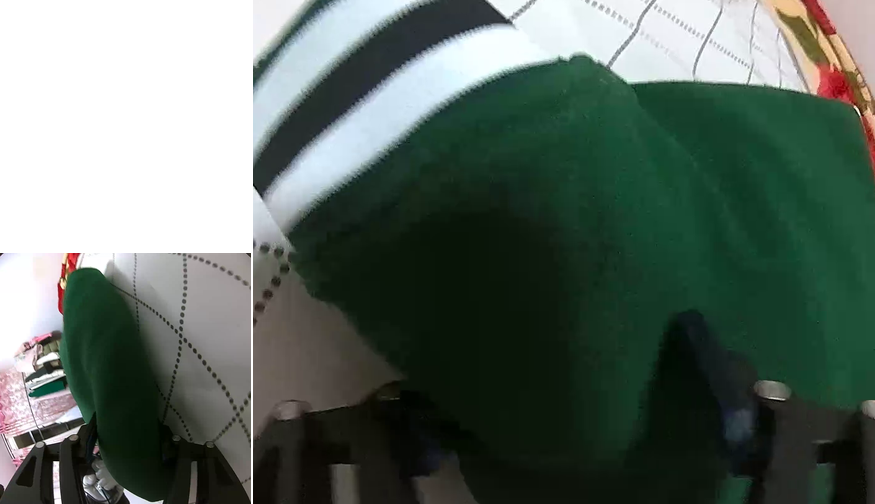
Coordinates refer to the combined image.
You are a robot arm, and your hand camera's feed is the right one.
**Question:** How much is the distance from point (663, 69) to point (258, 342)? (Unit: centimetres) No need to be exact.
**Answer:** About 23 centimeters.

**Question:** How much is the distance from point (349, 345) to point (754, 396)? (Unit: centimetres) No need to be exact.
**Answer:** About 10 centimeters.

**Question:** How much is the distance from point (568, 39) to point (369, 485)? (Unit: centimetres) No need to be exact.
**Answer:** About 18 centimeters.

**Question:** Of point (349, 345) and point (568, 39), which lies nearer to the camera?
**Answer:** Point (349, 345).

